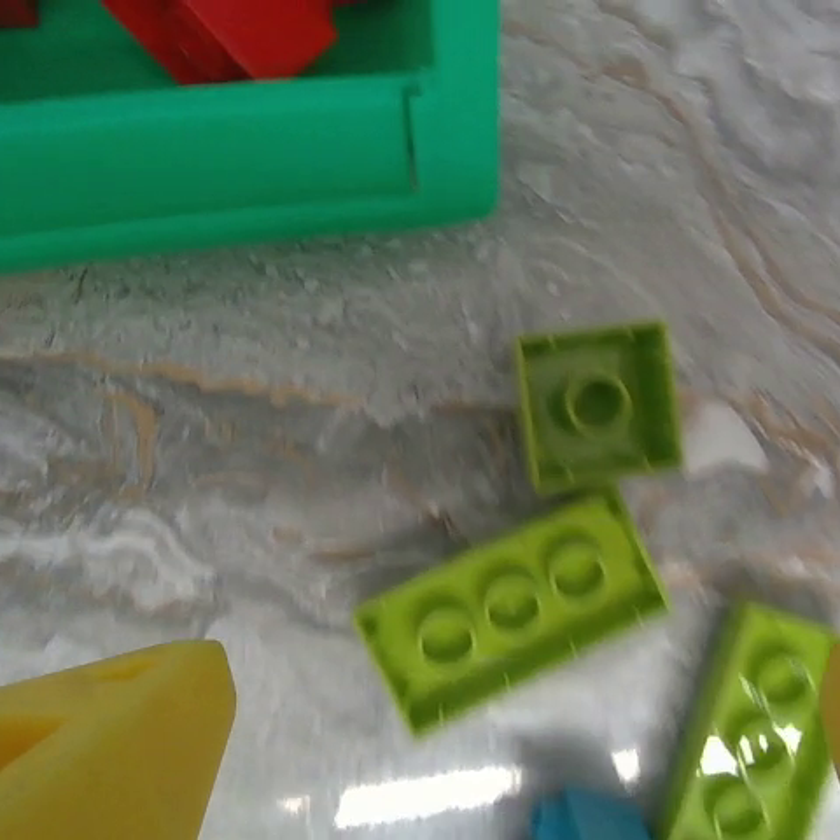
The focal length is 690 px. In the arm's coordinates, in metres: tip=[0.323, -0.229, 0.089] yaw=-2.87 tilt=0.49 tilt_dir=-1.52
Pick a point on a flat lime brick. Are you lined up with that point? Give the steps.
Flat lime brick: pixel (511, 608)
Spot straight below the gripper: (495, 589)
Error right in the image ≈ 0.004 m
Error up in the image ≈ -0.004 m
Image right, in the arm's axes = (cos(yaw), sin(yaw)) = (cos(-2.87), sin(-2.87)) = (-0.963, -0.268)
Image up, in the arm's axes = (-sin(yaw), cos(yaw)) = (0.268, -0.963)
Move = error right · image right + error up · image up = 0.004 · (-0.963, -0.268) + (-0.004) · (0.268, -0.963) = (-0.005, 0.003) m
New position = tip + move = (0.323, -0.229) + (-0.005, 0.003) = (0.318, -0.226) m
Length of the move = √((-0.005)² + 0.003²) = 0.006 m
Lined up (within 0.02 m)? 0.006 < 0.02, so yes
